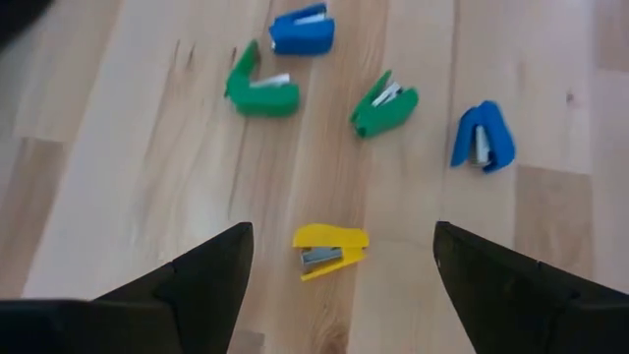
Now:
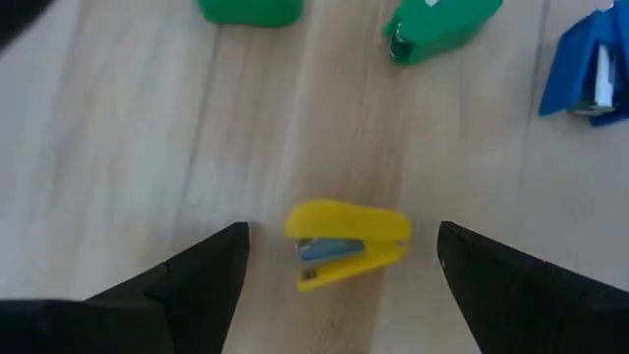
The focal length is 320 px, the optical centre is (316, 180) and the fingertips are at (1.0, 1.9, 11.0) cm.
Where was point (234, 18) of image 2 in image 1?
[255, 113]
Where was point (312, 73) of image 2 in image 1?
[306, 145]
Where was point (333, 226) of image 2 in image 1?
[321, 239]
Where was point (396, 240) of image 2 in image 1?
[361, 247]
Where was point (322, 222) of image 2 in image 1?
[314, 237]
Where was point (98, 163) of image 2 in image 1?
[168, 210]
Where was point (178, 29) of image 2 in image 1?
[220, 120]
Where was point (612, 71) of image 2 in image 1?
[487, 140]
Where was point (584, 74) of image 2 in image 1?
[469, 142]
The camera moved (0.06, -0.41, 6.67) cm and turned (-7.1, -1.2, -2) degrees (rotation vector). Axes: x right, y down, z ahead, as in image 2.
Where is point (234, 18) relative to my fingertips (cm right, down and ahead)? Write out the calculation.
Match in image 1: (255, 113)
Lens distortion: small
With the camera's turn undone = (255, 113) rotated by (7.1, 1.2, 2) degrees = (263, 69)
Disparity in y = 69 − 18 = 51 px
Pixels from centre = 69 − 180 = -111 px
Depth = (focal length × move down − pixels from centre × move ahead) ÷ disparity = (320 × (-0.41) − (-111) × 6.67) ÷ 51 = (-131.2 − (-740.37)) ÷ 51 = 609.17 ÷ 51 = 11.9 cm
Right of the camera = (x − centre x) × depth ÷ focal length = (234 − 316) × 11.9 ÷ 320 = -3.0 cm
Down from the camera = (y − centre y) × depth ÷ focal length = (18 − 180) × 11.9 ÷ 320 = -6.0 cm
From the fingertips = (right, down, depth) − fingertips = (-3.0, -6.0, 11.9) − (1.0, 1.9, 11.0) = (-4.0, -7.9, 0.9) cm
Between the fingers? no
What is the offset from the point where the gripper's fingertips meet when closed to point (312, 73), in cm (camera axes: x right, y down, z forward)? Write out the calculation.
Match in image 1: (306, 145)
Lens distortion: small
With the camera's turn undone = (306, 145) rotated by (7.1, 1.2, 2) degrees = (315, 104)
Disparity in y = 104 − 73 = 31 px
Pixels from centre = 104 − 180 = -76 px
Depth = (focal length × move down − pixels from centre × move ahead) ÷ disparity = (320 × (-0.41) − (-76) × 6.67) ÷ 31 = (-131.2 − (-506.92)) ÷ 31 = 375.72 ÷ 31 = 12.1 cm
Right of the camera = (x − centre x) × depth ÷ focal length = (312 − 316) × 12.1 ÷ 320 = -0.2 cm
Down from the camera = (y − centre y) × depth ÷ focal length = (73 − 180) × 12.1 ÷ 320 = -4.0 cm
From the fingertips = (right, down, depth) − fingertips = (-0.2, -4.0, 12.1) − (1.0, 1.9, 11.0) = (-1.2, -5.9, 1.1) cm
Between the fingers? no
